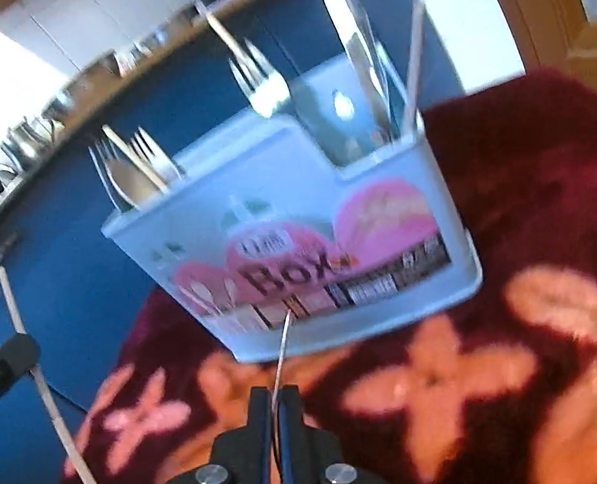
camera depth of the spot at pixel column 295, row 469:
7.7 centimetres.
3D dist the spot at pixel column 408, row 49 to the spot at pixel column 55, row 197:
115.7 centimetres.
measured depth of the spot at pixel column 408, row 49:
120.5 centimetres.
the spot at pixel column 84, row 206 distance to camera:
61.2 centimetres.
